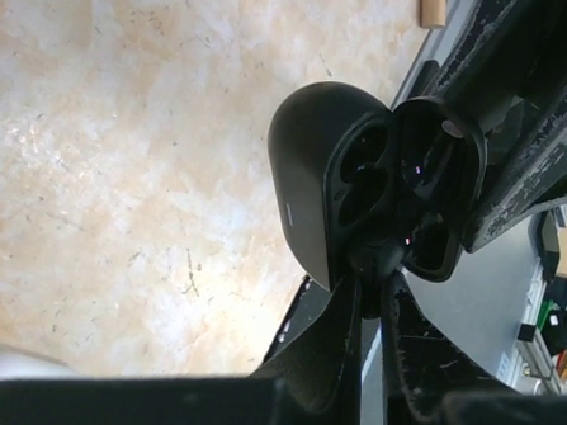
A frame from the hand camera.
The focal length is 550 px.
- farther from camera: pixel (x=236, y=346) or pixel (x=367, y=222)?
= pixel (x=236, y=346)
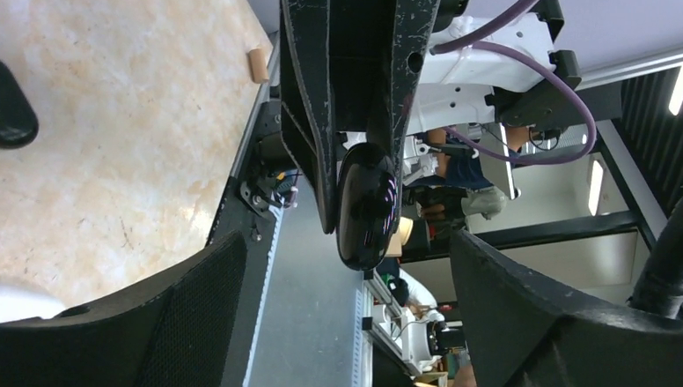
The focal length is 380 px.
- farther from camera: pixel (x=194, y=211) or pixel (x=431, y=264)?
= pixel (x=431, y=264)
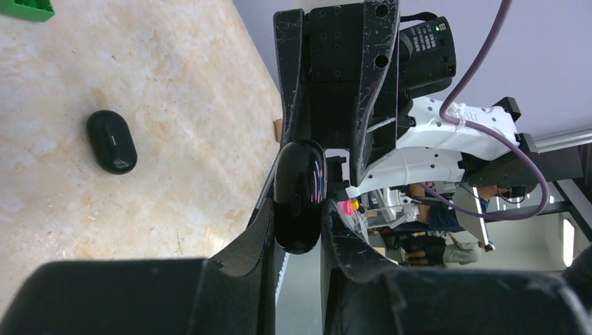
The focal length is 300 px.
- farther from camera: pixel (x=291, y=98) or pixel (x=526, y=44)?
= pixel (x=526, y=44)
